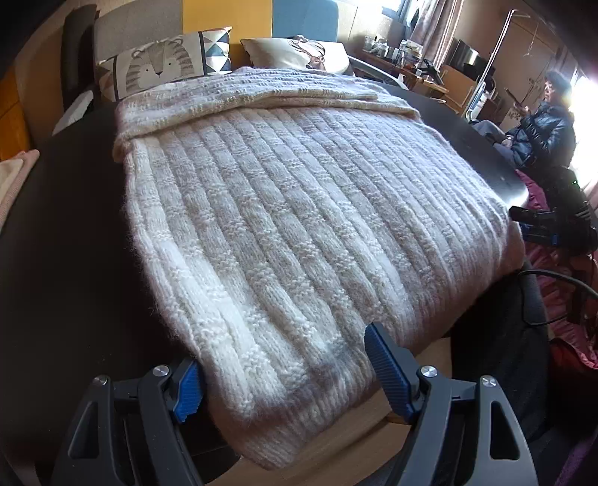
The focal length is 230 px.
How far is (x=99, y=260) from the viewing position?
132 millimetres

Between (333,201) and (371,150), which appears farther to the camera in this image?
(371,150)

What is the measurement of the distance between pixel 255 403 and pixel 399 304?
10.9 cm

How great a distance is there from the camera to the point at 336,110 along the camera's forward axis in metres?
0.261

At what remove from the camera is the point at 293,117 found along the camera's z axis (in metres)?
0.229

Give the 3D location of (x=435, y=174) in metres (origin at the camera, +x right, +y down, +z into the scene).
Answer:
(0.168, -0.105, 0.223)

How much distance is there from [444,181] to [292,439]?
0.956ft

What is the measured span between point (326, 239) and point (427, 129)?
328mm

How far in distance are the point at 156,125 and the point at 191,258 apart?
0.544 ft

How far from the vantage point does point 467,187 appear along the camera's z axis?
0.744 ft

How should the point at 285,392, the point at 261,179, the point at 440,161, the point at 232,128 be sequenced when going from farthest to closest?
the point at 440,161
the point at 232,128
the point at 261,179
the point at 285,392

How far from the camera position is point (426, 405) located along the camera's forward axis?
0.177ft

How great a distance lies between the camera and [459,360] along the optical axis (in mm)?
271

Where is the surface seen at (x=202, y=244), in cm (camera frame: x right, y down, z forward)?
(-5.8, -1.1, 13.9)

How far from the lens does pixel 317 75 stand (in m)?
0.296

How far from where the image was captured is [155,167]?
0.163 m

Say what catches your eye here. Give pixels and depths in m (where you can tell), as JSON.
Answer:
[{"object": "sweater", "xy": [299, 224], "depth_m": 0.155}, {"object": "window", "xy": [586, 112]}]

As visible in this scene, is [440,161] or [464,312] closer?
[464,312]
